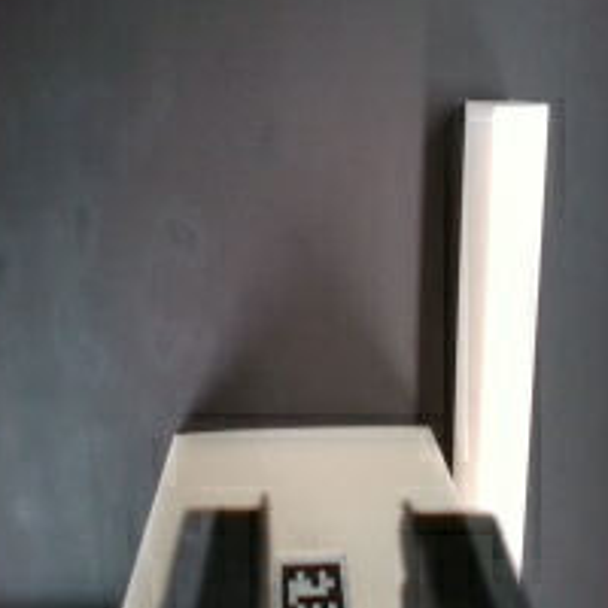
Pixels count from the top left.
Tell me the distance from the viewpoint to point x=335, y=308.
22 cm
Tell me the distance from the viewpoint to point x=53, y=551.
23 cm
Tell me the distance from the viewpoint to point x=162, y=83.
20 cm
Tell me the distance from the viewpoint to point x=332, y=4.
20 cm
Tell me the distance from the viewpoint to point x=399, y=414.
23 cm
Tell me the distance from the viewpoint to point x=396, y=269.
22 cm
